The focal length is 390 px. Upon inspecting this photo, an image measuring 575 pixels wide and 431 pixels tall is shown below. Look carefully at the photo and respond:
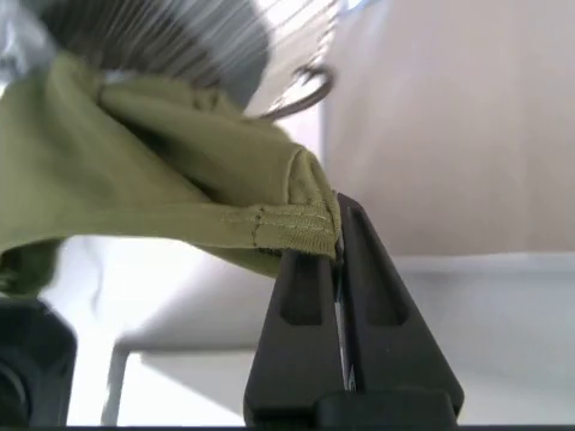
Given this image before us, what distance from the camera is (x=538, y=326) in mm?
769

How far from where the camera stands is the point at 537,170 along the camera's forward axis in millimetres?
797

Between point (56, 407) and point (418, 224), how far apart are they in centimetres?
84.9

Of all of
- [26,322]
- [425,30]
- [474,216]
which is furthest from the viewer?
[425,30]

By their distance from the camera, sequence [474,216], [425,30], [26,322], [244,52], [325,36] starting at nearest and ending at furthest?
[26,322] < [325,36] < [244,52] < [474,216] < [425,30]

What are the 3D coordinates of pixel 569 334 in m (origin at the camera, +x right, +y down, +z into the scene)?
(0.543, 0.229, 0.731)

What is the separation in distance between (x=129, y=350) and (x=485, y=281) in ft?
2.534

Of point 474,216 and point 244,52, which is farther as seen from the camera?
point 474,216

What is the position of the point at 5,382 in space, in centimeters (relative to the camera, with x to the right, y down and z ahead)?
(-18.0, 10.7, 24.9)

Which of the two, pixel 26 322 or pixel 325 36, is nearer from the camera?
pixel 26 322

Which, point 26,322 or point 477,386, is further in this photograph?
point 477,386

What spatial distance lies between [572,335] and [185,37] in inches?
37.44

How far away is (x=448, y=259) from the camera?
90.7 cm

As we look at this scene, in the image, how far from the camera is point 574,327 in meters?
0.727

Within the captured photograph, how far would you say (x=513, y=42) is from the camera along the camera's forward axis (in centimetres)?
85.9

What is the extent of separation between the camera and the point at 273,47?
27.03 inches

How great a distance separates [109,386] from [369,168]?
2.632 feet

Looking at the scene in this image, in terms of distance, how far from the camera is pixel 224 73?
79.3 centimetres

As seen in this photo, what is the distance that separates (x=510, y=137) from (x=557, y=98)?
0.111 meters

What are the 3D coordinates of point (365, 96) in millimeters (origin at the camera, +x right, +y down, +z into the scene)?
(226, -343, 1116)

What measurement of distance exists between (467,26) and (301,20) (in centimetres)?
53.0

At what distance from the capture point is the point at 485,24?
0.909 metres

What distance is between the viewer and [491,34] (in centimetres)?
89.6
